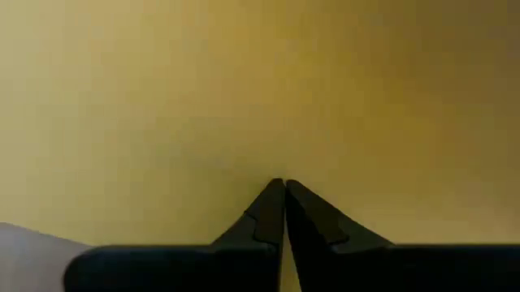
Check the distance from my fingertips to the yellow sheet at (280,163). roughly 0.013 metres
